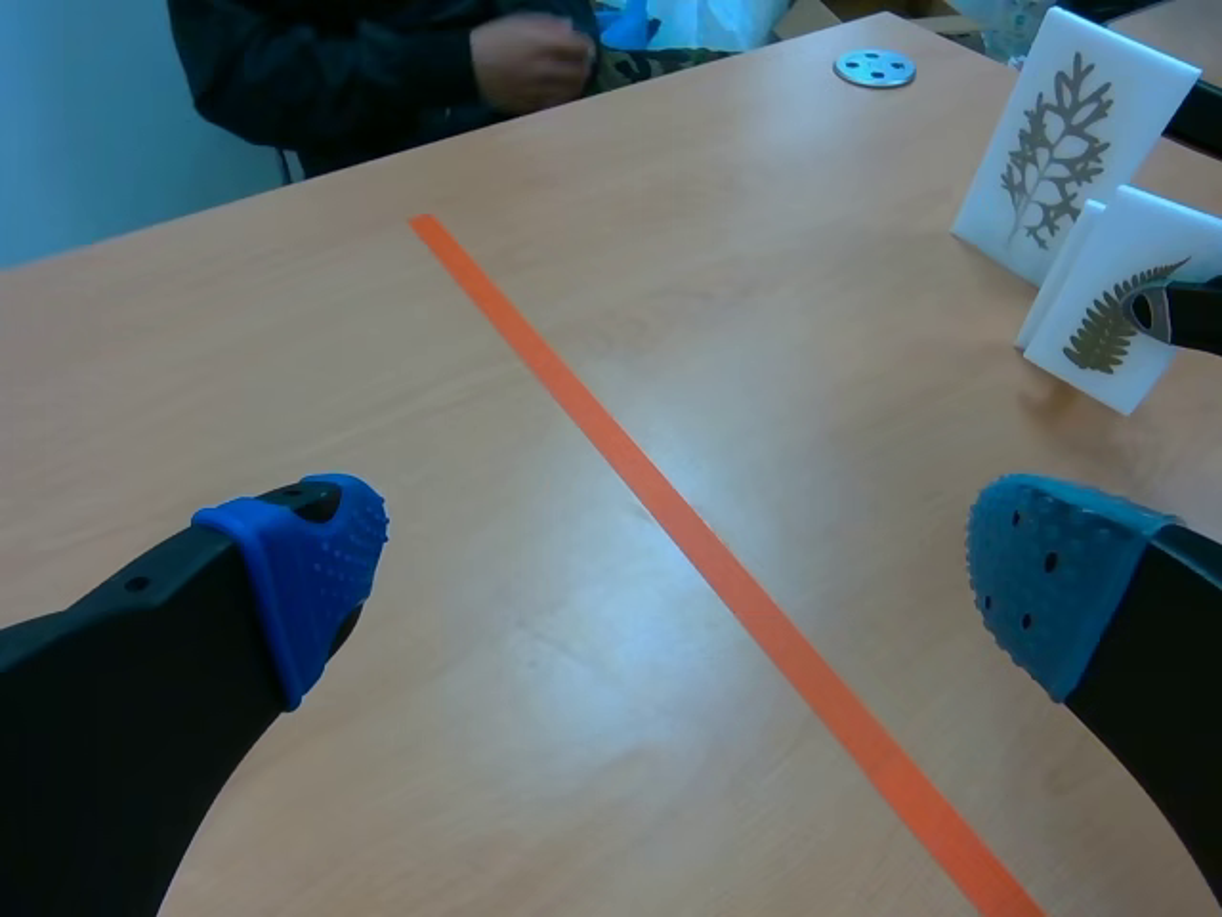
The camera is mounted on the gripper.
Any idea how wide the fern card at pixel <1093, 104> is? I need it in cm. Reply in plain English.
Side to side, the width of the fern card at pixel <1093, 104> is about 8.6 cm.
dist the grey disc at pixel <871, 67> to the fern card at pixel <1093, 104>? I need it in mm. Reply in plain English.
The 3D distance between the grey disc at pixel <871, 67> and the fern card at pixel <1093, 104> comes to 313 mm.
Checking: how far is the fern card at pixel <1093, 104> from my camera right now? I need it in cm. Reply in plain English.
From the viewpoint of this photo, the fern card at pixel <1093, 104> is 43.2 cm away.
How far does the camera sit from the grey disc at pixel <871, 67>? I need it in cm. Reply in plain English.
The z-distance from the camera to the grey disc at pixel <871, 67> is 69.5 cm.
